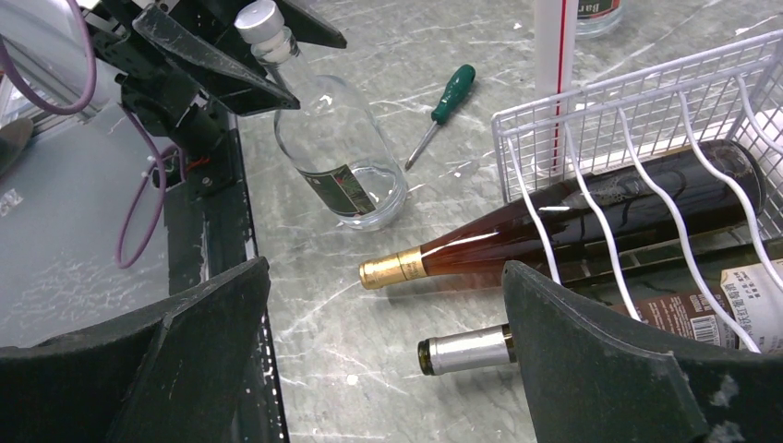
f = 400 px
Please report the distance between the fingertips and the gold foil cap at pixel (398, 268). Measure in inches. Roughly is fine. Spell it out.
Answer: nine inches
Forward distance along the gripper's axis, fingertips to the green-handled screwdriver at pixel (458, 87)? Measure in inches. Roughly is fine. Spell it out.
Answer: fourteen inches
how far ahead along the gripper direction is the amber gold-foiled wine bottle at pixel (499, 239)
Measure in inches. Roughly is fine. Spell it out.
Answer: five inches
